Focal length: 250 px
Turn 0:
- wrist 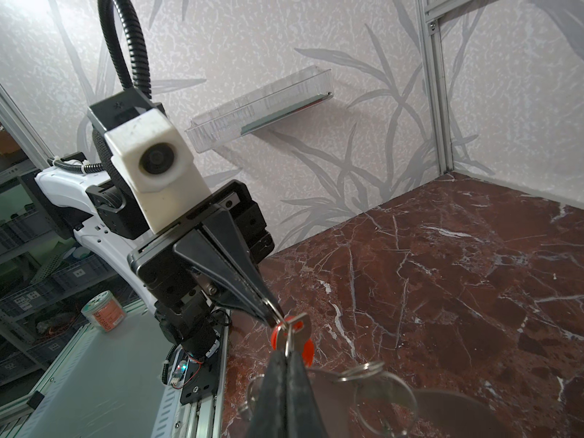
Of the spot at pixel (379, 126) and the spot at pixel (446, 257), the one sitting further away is the spot at pixel (379, 126).
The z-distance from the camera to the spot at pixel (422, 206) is 65.3 centimeters.
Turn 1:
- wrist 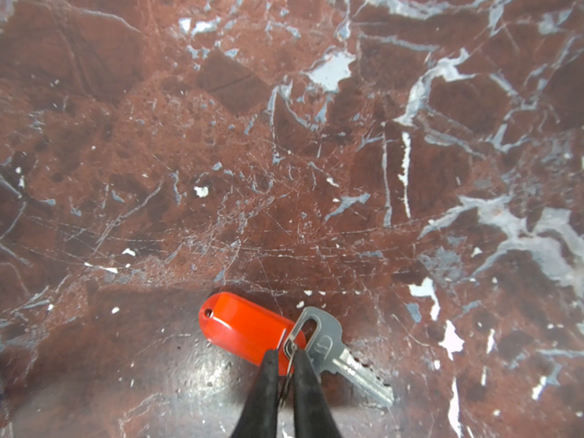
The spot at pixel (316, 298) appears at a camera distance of 11.1 centimeters.
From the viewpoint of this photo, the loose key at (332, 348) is 10.7 centimeters away.
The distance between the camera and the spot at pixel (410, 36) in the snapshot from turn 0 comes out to 66.6 centimeters.
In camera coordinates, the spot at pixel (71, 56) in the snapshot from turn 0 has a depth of 55.9 centimeters.
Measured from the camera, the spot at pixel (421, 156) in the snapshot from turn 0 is 79.2 centimeters away.
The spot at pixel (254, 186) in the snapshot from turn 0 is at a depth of 74.1 centimeters.
